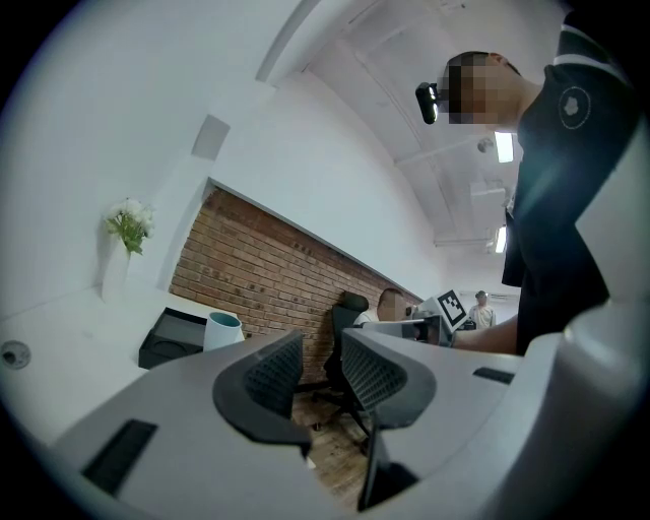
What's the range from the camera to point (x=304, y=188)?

1046 millimeters

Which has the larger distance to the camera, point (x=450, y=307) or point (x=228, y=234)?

point (x=228, y=234)

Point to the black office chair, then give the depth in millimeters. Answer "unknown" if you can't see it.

(x=349, y=301), 1373 millimeters

